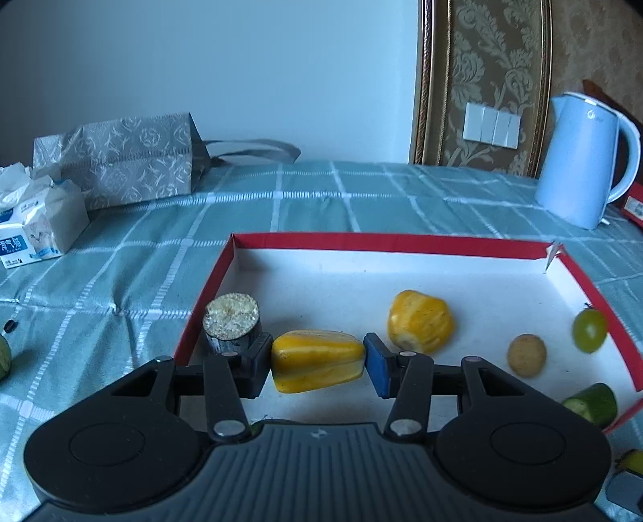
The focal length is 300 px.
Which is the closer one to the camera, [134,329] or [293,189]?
[134,329]

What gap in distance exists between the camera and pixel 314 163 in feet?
1.681

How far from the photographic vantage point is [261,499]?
40 mm

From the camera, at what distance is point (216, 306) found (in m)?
0.169

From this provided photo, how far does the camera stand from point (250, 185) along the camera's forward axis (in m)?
0.420

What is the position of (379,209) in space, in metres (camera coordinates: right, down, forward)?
(0.076, -0.073, 0.365)

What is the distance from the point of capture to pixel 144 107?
20.74 inches

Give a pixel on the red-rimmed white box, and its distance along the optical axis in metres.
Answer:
(386, 243), 0.243 metres

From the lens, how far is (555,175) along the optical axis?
390 mm

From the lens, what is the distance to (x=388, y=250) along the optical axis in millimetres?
245

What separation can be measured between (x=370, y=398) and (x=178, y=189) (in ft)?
1.173

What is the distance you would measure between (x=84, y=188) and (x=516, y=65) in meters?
0.920

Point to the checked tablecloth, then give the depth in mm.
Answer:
[362, 193], 402 mm

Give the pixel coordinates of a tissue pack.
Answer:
(36,225)

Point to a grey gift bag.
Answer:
(129,161)

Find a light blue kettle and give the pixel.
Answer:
[583,161]

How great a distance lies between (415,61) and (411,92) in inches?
2.88

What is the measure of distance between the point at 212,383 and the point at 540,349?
0.619 feet

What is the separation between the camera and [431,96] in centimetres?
52.4

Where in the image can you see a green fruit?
(3,357)

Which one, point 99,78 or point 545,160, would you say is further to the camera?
point 99,78

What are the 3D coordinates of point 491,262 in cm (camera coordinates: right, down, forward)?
(16.0, -0.5, 24.6)

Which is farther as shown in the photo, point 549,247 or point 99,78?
point 99,78
